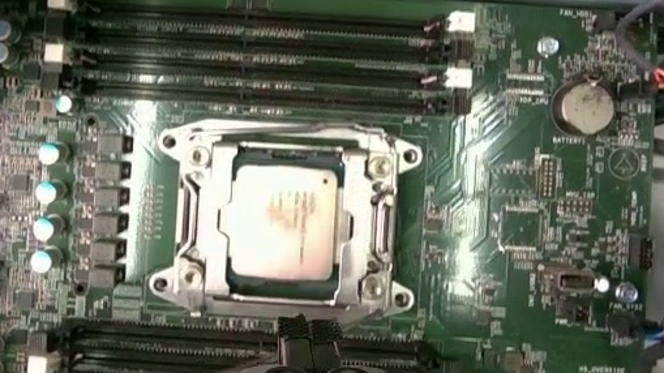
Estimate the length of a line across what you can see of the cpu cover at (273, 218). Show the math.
Physical size: about 8.2 cm
Edge pixels: (177, 213), (393, 226)
Apparent size = sqrt((393 - 177)^2 + (226 - 213)^2) = 216 px
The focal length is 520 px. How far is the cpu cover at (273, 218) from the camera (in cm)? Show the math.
Depth = focal length * physical size / apparent size = 520 * 8.2 / 216 = 19.7 cm
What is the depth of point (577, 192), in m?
0.20
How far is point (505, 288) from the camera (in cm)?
20.0
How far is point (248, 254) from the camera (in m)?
0.19
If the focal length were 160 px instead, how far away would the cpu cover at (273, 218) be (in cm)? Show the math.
Depth = focal length * physical size / apparent size = 160 * 8.2 / 216 = 6.1 cm
